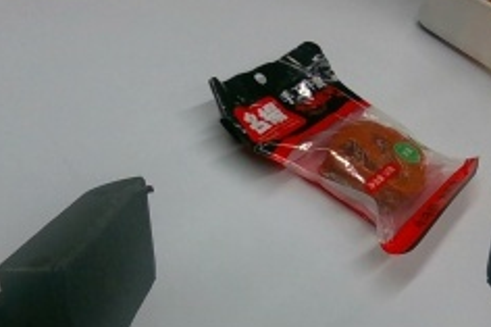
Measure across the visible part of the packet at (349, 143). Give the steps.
True span ≈ 14.9 cm
Endpoints: (252, 70), (440, 211)
Span in the image = √((440 − 252)² + (211 − 70)²) = 235 px
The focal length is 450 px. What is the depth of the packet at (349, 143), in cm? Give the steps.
Depth = focal length × true span ÷ span in the image = 450 × 14.9 ÷ 235 = 28.5 cm
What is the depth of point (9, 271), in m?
0.066
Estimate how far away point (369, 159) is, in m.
0.255
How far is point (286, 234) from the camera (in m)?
0.236
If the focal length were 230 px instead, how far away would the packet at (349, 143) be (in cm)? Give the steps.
Depth = focal length × true span ÷ span in the image = 230 × 14.9 ÷ 235 = 14.6 cm
